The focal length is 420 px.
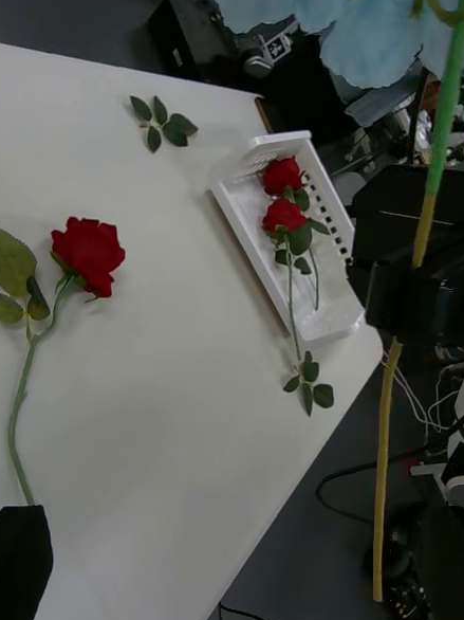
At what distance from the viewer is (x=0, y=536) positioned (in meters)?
0.085

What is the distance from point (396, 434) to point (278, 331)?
229.3 centimetres

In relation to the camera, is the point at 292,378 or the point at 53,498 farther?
the point at 292,378

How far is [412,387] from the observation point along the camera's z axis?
308.8 centimetres

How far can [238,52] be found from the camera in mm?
2168

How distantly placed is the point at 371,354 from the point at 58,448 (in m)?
0.795

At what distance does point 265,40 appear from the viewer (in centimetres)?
207.9

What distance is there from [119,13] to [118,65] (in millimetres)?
340

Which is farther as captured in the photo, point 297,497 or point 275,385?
point 297,497

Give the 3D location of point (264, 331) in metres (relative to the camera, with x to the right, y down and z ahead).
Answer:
(0.057, 0.038, 0.725)

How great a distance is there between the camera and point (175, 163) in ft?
2.287

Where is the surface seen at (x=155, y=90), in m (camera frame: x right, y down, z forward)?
(-0.132, -0.382, 0.720)

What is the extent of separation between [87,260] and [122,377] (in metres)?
0.143

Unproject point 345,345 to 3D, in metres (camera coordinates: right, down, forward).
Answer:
(0.254, 0.080, 0.928)

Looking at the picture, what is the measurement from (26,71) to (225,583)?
69.3 cm

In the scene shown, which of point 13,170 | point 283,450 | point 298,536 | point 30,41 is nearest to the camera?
point 13,170

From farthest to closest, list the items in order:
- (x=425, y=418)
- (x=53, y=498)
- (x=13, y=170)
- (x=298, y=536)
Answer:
(x=425, y=418) > (x=298, y=536) > (x=13, y=170) > (x=53, y=498)

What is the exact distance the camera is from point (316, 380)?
2.614ft

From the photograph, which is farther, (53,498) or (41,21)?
(41,21)

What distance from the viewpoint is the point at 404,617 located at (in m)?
1.961

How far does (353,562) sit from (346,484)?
346 mm

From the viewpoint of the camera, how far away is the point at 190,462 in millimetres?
523

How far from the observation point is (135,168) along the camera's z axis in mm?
622
